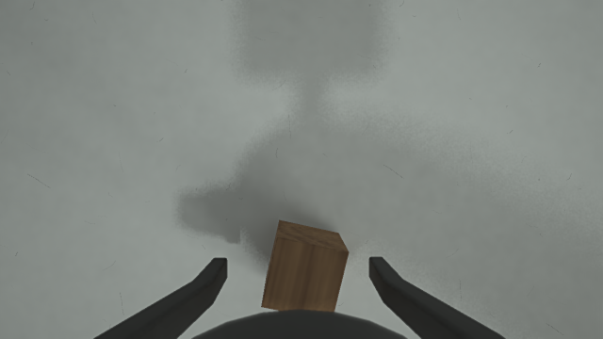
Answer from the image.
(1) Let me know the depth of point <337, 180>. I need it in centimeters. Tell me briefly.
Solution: Looks like 20.9 cm.
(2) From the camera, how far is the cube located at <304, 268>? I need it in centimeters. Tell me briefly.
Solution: About 17.4 cm.
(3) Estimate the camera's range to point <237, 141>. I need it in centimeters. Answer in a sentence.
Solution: It's about 20.5 cm away.
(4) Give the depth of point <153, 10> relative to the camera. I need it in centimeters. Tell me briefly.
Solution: Estimated at 19.7 cm.
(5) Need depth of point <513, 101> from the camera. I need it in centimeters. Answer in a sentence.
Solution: I'd say 20.9 cm.
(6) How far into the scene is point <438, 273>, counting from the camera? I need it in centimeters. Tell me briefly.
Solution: Around 21.7 cm.
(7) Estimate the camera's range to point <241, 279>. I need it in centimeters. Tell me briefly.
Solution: 21.2 cm or so.
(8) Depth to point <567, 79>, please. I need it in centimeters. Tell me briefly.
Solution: Looks like 20.9 cm.
